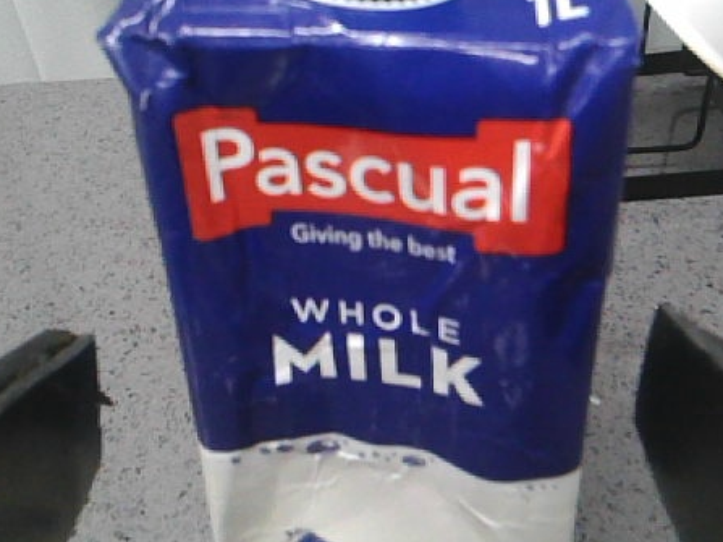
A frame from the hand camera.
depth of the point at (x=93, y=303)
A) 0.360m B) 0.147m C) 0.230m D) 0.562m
A
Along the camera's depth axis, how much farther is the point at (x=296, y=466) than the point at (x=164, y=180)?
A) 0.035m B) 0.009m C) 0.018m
A
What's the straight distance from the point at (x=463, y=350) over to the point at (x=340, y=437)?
0.032m
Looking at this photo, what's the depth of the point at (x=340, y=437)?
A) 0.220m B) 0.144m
B
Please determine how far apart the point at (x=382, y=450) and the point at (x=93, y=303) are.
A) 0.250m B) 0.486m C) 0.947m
A
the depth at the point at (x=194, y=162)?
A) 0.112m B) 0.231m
A
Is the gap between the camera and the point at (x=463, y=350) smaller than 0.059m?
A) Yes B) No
B
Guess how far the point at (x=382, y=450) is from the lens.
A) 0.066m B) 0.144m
B
